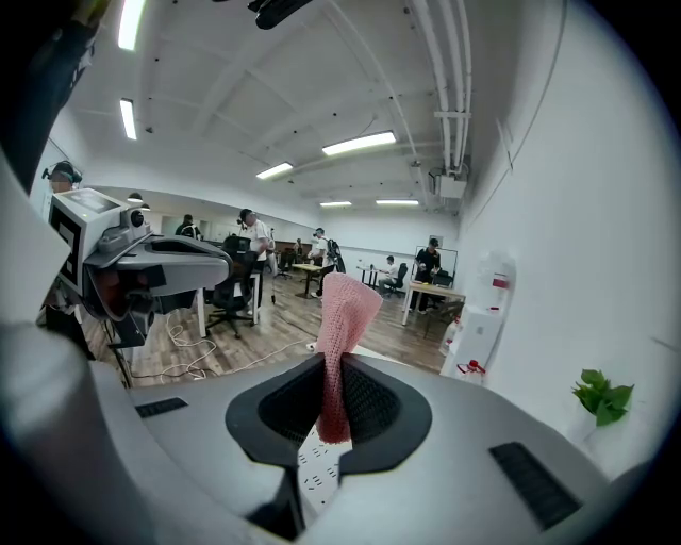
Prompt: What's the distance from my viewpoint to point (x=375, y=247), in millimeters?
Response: 5771 mm.

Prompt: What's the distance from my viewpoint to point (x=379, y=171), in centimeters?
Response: Maybe 368.4 cm.

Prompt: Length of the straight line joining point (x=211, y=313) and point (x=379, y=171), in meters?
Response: That's roughly 4.660 m.

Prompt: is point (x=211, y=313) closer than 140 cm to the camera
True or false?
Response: False.

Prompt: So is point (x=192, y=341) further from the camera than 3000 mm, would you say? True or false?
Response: False.

